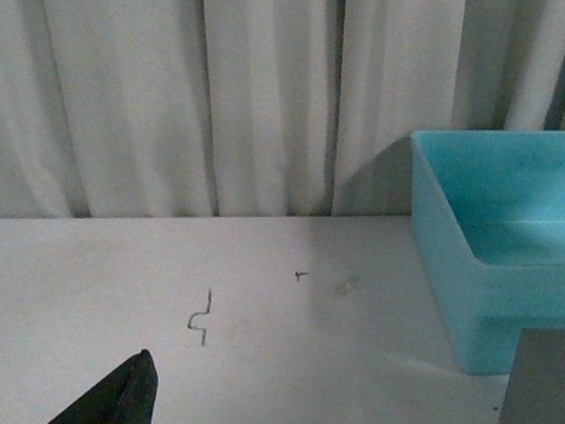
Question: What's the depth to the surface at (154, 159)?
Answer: 58.6cm

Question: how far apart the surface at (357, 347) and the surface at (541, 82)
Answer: 31.6cm

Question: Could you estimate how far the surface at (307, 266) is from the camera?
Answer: 53.9cm

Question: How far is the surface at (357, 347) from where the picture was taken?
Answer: 44.0cm

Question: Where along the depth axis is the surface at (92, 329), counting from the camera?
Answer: 47.4cm

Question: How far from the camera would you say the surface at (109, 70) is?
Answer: 53.3cm

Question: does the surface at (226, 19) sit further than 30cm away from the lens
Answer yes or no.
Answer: Yes

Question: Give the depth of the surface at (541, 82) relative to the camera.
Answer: 53.8cm

